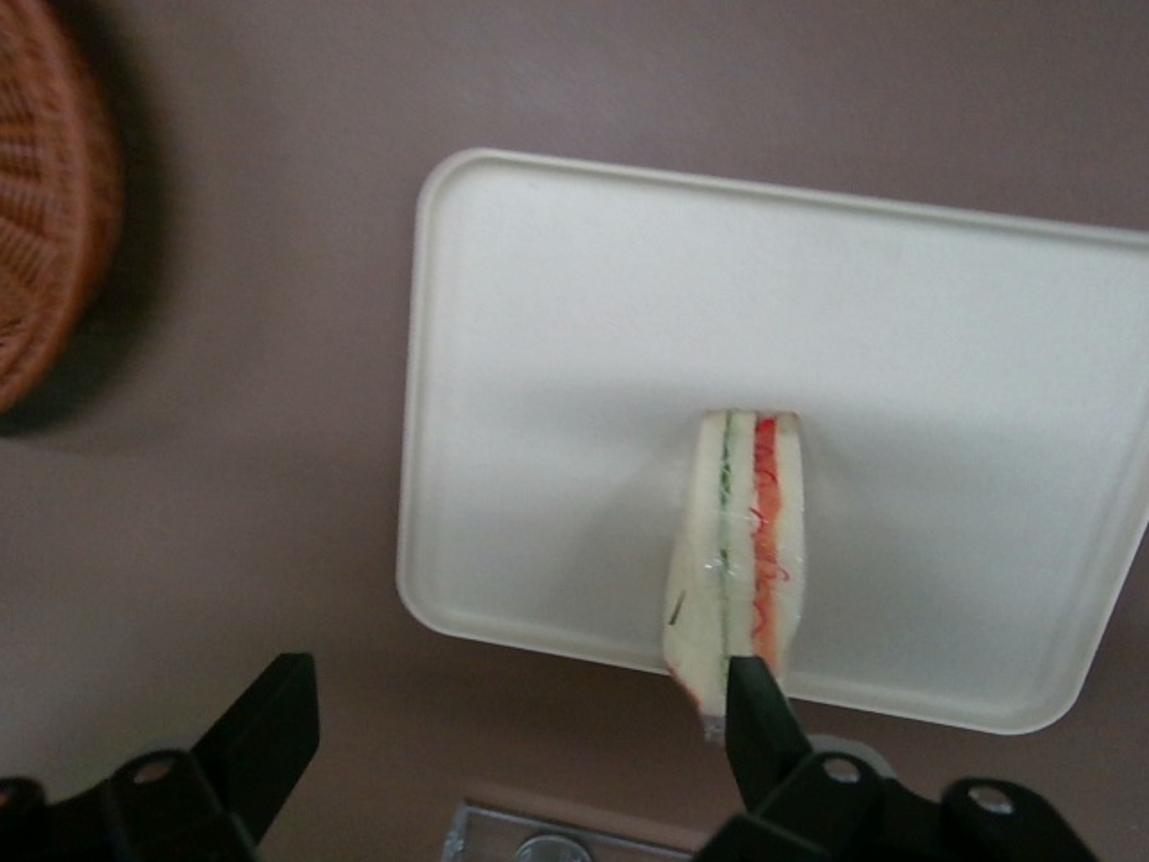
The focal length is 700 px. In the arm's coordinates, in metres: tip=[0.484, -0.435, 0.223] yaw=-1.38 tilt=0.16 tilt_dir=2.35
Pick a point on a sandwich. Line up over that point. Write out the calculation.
Sandwich: pixel (740, 539)
Going straight down, the gripper lands at: (605, 438)
Offset right in the picture ≈ 0.066 m
Offset up in the picture ≈ -0.030 m
Picture right, in the arm's axes = (cos(yaw), sin(yaw)) = (cos(-1.38), sin(-1.38)) = (0.190, -0.982)
Picture up, in the arm's axes = (-sin(yaw), cos(yaw)) = (0.982, 0.190)
Move = offset right × picture right + offset up × picture up = 0.066 × (0.190, -0.982) + (-0.030) × (0.982, 0.190) = (-0.017, -0.071) m
Target = tip + move = (0.484, -0.435) + (-0.017, -0.071) = (0.467, -0.506) m
Length of the move = √((-0.017)² + (-0.071)²) = 0.073 m
Already lined up (within 0.02 m)? 0.073 ≥ 0.02, so no
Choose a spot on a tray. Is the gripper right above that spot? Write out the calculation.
Tray: pixel (537, 322)
Going straight down, the gripper lands at: (605, 438)
Offset right in the picture ≈ -0.035 m
Offset up in the picture ≈ 0.062 m
Picture right, in the arm's axes = (cos(yaw), sin(yaw)) = (cos(-1.38), sin(-1.38)) = (0.190, -0.982)
Picture up, in the arm's axes = (-sin(yaw), cos(yaw)) = (0.982, 0.190)
Move = offset right × picture right + offset up × picture up = -0.035 × (0.190, -0.982) + 0.062 × (0.982, 0.190) = (0.054, 0.046) m
Target = tip + move = (0.484, -0.435) + (0.054, 0.046) = (0.538, -0.389) m
Length of the move = √(0.054² + 0.046²) = 0.071 m
Lined up (within 0.02 m)? 0.071 ≥ 0.02, so no
